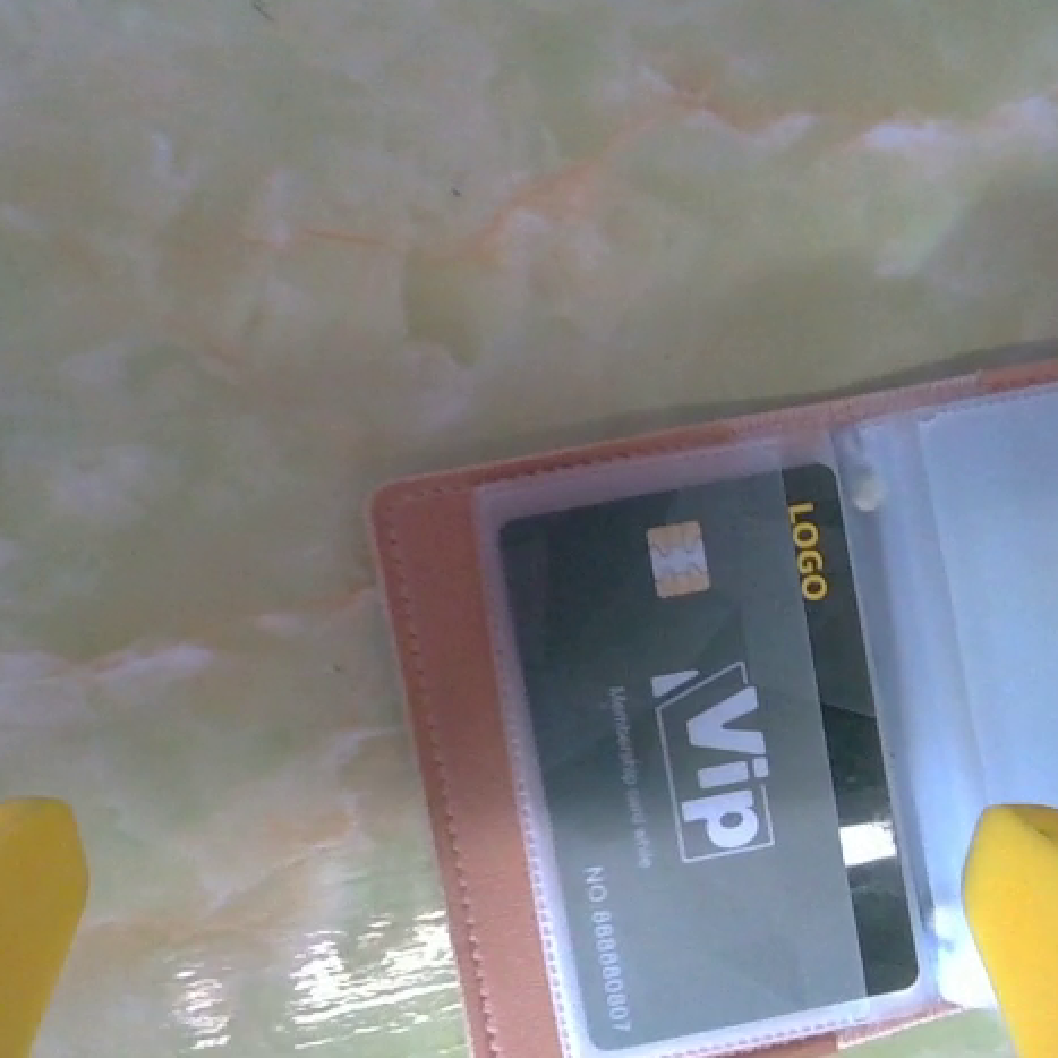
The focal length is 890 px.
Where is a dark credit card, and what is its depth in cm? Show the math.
Position in the image: (689, 640)
Edges: (545, 785), (878, 728)
Size in the image = √((878 - 545)² + (785 - 728)²) = 338 px
Physical size ≈ 5.4 cm
Distance from the camera = focal length × physical size / size in the image = 890 × 5.4 / 338 = 14.2 cm
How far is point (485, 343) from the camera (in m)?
0.15
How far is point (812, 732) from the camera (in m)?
0.14
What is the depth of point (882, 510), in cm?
14.2
